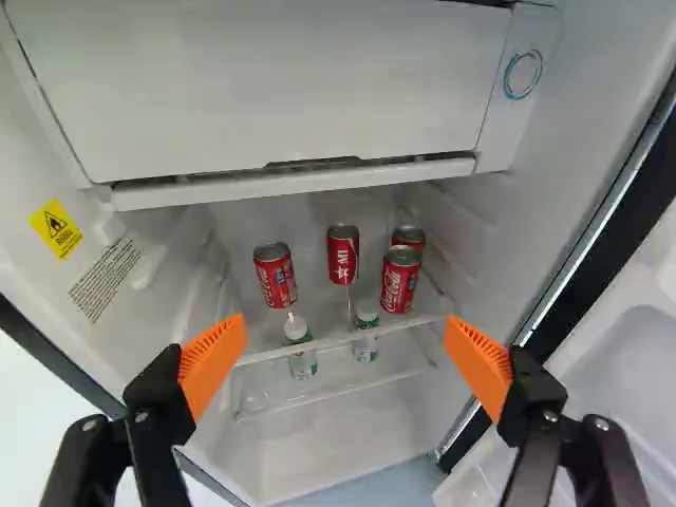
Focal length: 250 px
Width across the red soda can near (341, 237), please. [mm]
53 mm.
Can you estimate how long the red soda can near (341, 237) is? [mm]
111 mm.
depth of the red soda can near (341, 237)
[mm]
420 mm.
